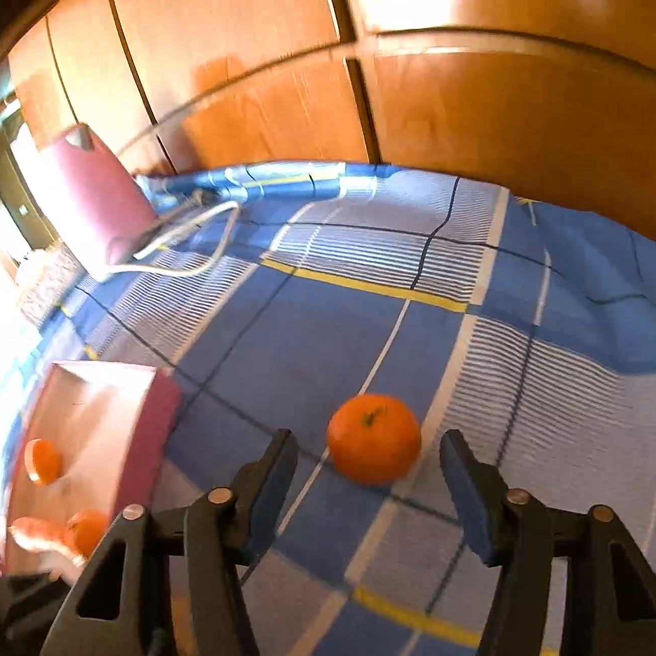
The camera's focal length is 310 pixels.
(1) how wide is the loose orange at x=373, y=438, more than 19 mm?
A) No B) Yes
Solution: B
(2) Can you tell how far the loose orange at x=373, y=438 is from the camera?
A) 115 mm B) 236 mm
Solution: A
